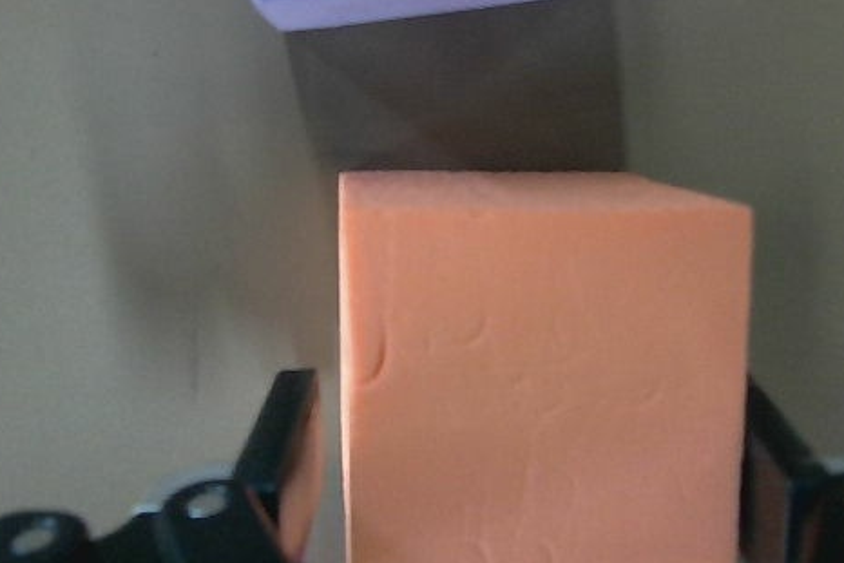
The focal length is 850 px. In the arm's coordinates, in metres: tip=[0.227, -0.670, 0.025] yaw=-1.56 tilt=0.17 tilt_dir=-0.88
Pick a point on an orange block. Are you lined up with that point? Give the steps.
Orange block: pixel (547, 402)
Going straight down, the gripper lands at: (512, 403)
Error right in the picture ≈ -0.002 m
Error up in the picture ≈ 0.013 m
Picture right, in the arm's axes = (cos(yaw), sin(yaw)) = (cos(-1.56), sin(-1.56)) = (0.011, -1.000)
Picture up, in the arm's axes = (-sin(yaw), cos(yaw)) = (1.000, 0.011)
Move = error right × picture right + error up × picture up = -0.002 × (0.011, -1.000) + 0.013 × (1.000, 0.011) = (0.013, 0.002) m
Target = tip + move = (0.227, -0.670) + (0.013, 0.002) = (0.240, -0.668) m
Distance to move = √(0.013² + 0.002²) = 0.013 m
Lined up (within 0.02 m)? 0.013 < 0.02, so yes
